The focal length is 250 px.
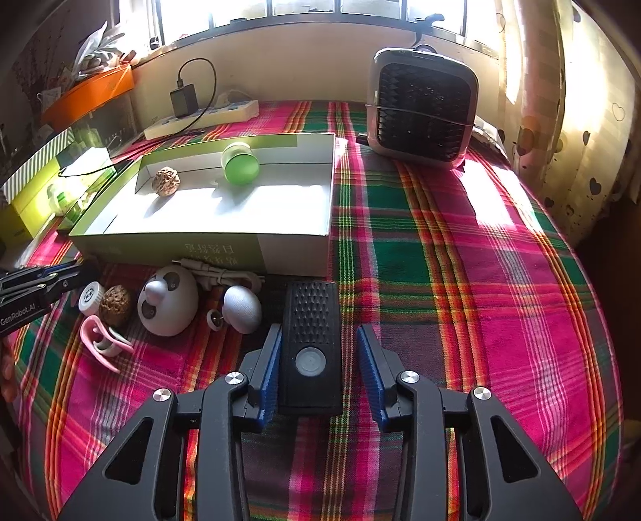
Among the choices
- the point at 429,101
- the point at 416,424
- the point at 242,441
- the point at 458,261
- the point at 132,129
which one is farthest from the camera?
the point at 132,129

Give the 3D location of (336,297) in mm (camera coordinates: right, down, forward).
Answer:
(9, 14, 121)

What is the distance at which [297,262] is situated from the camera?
14.2cm

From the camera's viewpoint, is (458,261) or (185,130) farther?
(185,130)

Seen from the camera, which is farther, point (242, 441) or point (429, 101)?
point (429, 101)

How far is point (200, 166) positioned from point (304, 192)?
138 mm

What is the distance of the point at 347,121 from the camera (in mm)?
352

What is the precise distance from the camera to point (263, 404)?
0.070 m

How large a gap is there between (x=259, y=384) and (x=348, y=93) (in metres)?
0.559

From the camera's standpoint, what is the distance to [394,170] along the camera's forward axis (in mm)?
238

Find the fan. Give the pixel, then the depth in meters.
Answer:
(424, 108), 0.190 meters

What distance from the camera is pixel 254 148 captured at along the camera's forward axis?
227mm

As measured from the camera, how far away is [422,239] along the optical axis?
174 millimetres

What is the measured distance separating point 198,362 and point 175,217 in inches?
5.52

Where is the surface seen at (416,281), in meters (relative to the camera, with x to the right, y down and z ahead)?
(0.063, 0.008, 0.150)

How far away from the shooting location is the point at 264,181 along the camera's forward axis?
22.1cm

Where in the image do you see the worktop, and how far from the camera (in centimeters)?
(461, 249), 16.8 centimeters

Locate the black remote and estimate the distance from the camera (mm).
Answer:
(310, 341), 106 mm

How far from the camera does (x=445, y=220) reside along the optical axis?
0.620ft

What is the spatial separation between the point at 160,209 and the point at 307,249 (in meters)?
0.176
